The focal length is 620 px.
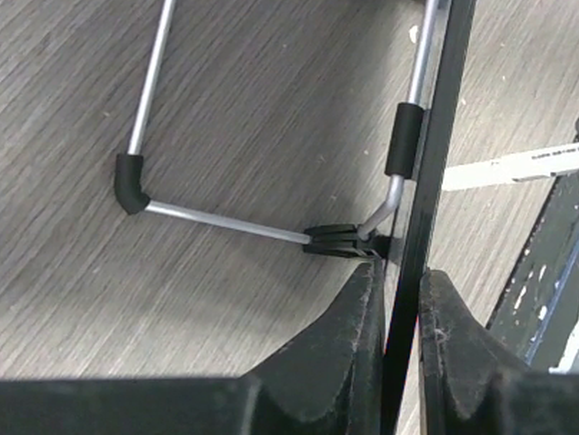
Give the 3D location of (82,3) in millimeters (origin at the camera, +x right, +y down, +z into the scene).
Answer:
(-82, -86, 266)

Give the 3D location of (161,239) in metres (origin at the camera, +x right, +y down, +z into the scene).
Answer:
(-0.056, 0.010, 0.294)

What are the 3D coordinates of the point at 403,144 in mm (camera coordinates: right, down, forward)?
(31, -20, 164)

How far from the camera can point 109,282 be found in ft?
0.928

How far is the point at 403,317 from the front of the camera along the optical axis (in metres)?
0.134

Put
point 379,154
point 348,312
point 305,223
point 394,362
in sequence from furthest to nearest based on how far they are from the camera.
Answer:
point 379,154 > point 305,223 > point 394,362 > point 348,312

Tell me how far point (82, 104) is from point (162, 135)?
1.39 inches

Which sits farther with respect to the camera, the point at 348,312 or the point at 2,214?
the point at 2,214

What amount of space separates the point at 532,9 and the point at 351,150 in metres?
0.211

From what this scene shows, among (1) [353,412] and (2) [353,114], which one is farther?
(2) [353,114]

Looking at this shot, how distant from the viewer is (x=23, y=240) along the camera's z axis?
0.263 metres

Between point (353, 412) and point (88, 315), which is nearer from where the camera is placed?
point (353, 412)

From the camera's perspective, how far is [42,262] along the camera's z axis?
26.7 cm

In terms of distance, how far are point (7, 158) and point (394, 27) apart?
0.718ft

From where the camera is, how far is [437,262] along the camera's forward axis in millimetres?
404

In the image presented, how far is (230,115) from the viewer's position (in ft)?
1.009

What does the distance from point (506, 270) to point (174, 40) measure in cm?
29.4

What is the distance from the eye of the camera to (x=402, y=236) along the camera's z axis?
0.146 metres

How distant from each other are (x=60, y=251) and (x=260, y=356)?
113 mm

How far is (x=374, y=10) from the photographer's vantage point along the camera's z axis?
35.4 cm

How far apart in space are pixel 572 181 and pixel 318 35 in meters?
0.284

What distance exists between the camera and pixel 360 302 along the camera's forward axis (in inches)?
4.58

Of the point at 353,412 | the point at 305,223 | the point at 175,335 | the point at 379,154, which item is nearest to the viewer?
the point at 353,412
